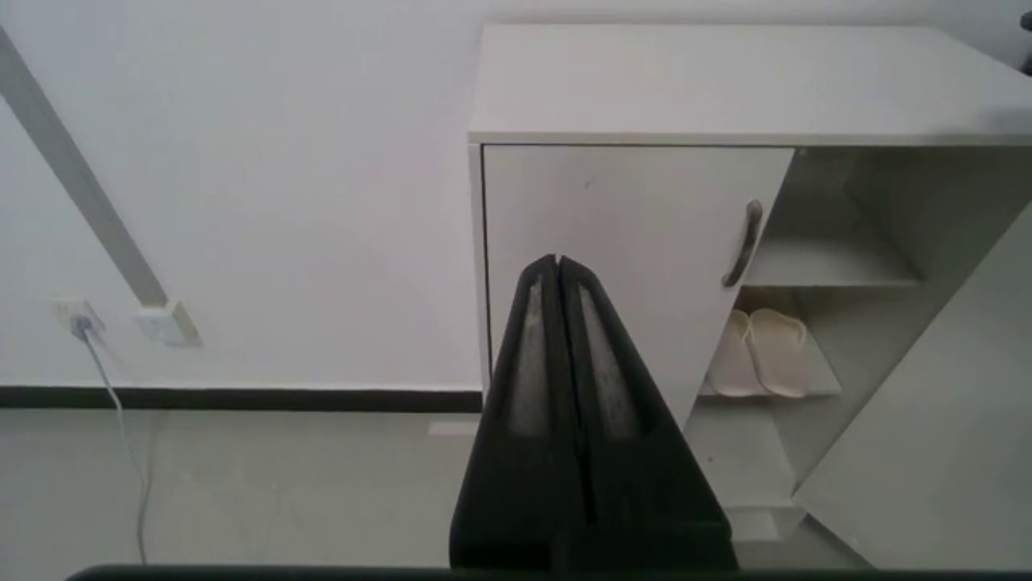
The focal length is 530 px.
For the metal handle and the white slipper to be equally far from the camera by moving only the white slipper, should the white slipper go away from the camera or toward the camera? toward the camera
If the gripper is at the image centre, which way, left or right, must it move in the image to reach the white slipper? right
